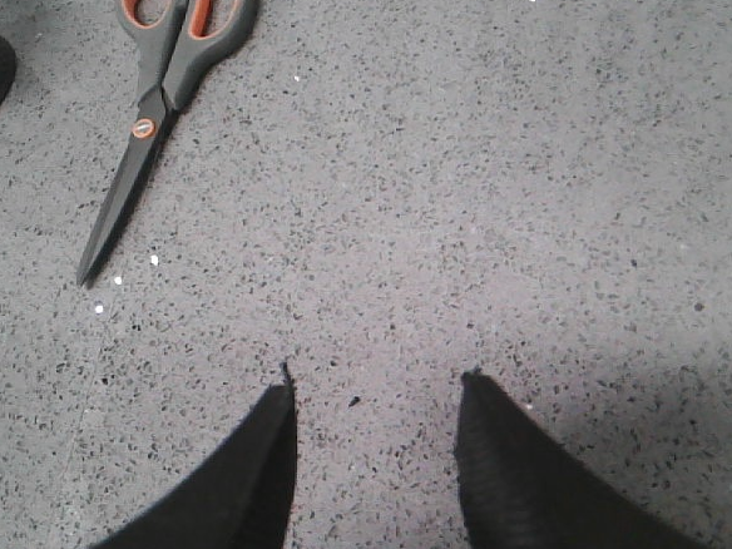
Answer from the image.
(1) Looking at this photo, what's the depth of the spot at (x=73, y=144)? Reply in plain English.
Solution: The z-distance from the camera to the spot at (x=73, y=144) is 31.4 cm.
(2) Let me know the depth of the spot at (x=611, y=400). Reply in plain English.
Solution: The z-distance from the camera to the spot at (x=611, y=400) is 21.8 cm.
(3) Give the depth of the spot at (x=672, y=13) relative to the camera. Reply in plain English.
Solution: The distance between the camera and the spot at (x=672, y=13) comes out to 27.7 cm.
